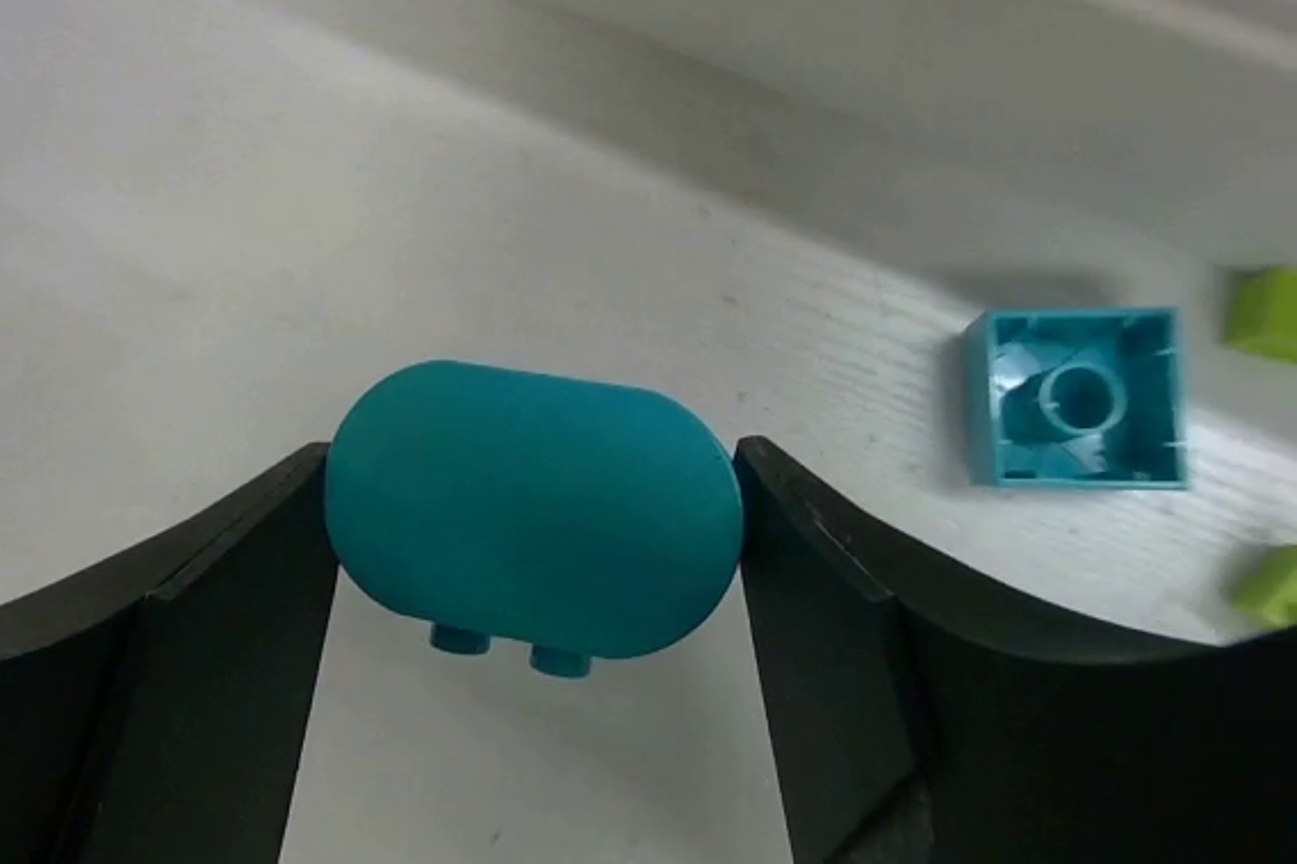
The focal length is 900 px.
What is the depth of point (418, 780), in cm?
19.7
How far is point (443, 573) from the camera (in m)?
0.125
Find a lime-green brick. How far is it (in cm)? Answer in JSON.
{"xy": [1263, 308], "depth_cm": 16.5}
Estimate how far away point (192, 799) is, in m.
0.088
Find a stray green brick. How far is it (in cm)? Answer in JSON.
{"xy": [1263, 593], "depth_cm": 16.1}
